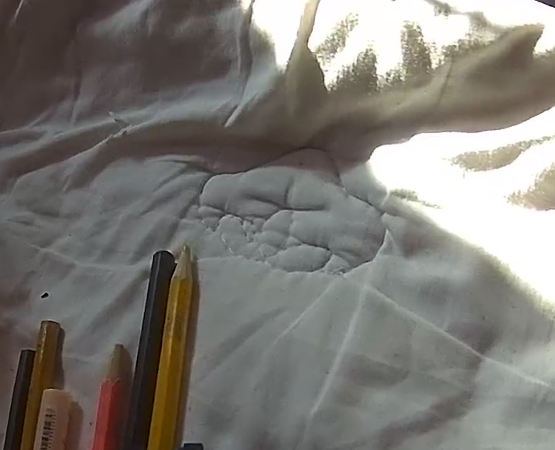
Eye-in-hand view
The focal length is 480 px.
At which pixel can you see a yellow pencil, and how far away, in inches?
Answer:
<174, 349>, 5 in
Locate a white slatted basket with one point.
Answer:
No white slatted basket in view.
